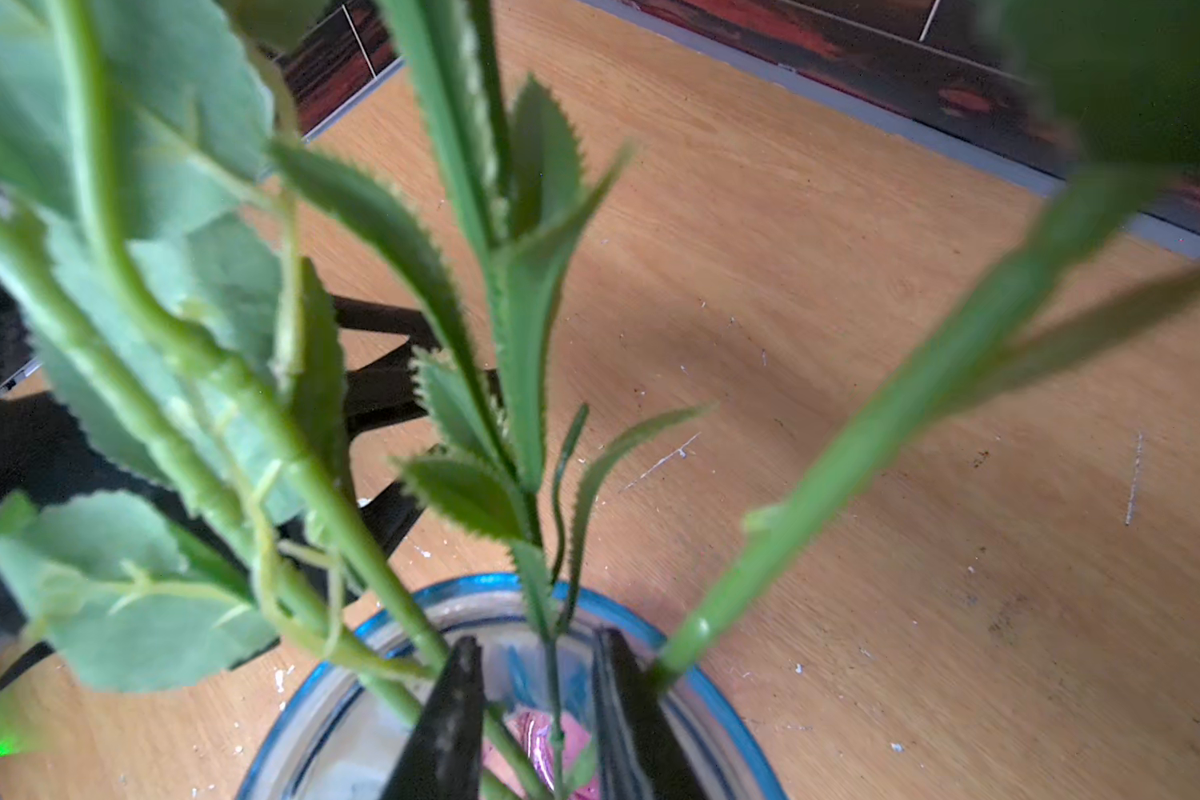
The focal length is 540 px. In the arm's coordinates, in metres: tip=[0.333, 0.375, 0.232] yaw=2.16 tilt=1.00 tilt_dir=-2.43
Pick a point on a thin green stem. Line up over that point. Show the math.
Thin green stem: pixel (551, 678)
Where the gripper would land: (602, 683)
Error right in the image ≈ -0.001 m
Error up in the image ≈ -0.002 m
Image right, in the arm's axes = (cos(yaw), sin(yaw)) = (cos(2.16), sin(2.16)) = (-0.556, 0.831)
Image up, in the arm's axes = (-sin(yaw), cos(yaw)) = (-0.831, -0.556)
Move = error right × image right + error up × image up = -0.001 × (-0.556, 0.831) + (-0.002) × (-0.831, -0.556) = (0.002, 0.000) m
New position = tip + move = (0.333, 0.375) + (0.002, 0.000) = (0.335, 0.375) m
Length of the move = √(0.002² + 0.000²) = 0.002 m
Lined up already (within 0.02 m)? 0.002 < 0.02, so yes
